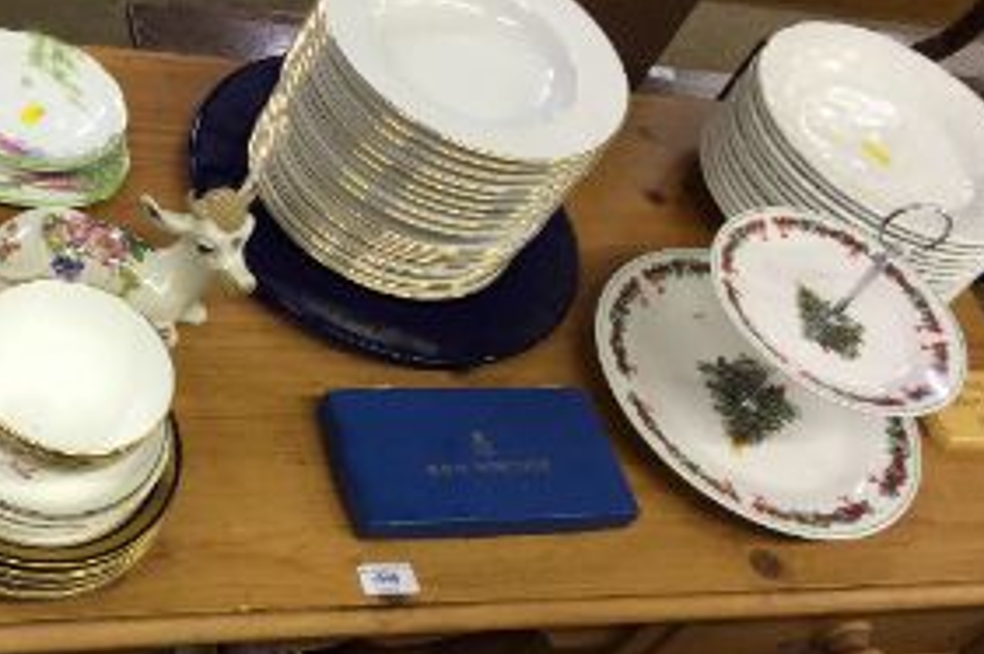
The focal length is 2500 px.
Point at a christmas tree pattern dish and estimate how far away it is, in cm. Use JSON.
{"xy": [744, 410], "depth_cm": 152.3}
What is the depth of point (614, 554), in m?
1.46
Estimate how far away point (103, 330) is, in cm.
135.1
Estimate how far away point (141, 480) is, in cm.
133.7
